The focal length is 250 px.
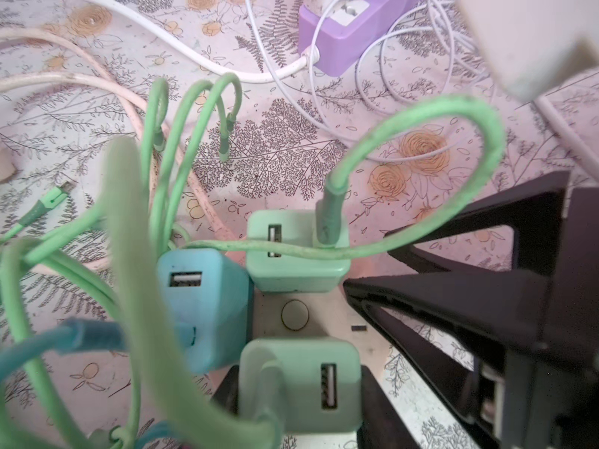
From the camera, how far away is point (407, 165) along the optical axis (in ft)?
0.63

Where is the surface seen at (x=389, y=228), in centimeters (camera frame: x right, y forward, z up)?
(6.3, 17.6, -0.3)

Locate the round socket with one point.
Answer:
(293, 314)

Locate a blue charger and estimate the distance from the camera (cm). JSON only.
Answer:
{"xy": [204, 307], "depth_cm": 9.5}

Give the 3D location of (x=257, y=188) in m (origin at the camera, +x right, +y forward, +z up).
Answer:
(-0.031, 0.186, 0.024)

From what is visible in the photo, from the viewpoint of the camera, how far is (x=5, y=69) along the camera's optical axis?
0.734 feet

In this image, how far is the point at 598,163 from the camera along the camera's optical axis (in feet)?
0.62

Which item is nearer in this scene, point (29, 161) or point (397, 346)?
point (397, 346)

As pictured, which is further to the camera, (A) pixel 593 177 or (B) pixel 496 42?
(A) pixel 593 177

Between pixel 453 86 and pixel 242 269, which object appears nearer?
pixel 242 269

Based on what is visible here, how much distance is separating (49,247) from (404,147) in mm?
211

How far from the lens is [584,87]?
220mm

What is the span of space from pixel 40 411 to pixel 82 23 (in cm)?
29.9

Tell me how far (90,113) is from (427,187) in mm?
271

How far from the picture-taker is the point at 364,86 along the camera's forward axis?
0.22 m

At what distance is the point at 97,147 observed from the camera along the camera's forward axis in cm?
19.7

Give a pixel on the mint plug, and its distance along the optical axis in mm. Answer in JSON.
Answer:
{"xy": [301, 384], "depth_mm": 77}

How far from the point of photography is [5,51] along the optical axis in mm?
231

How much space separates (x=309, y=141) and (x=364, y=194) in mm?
58

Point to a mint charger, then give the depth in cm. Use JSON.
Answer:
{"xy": [293, 252], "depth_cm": 9.8}

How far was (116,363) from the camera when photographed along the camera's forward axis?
0.482 feet
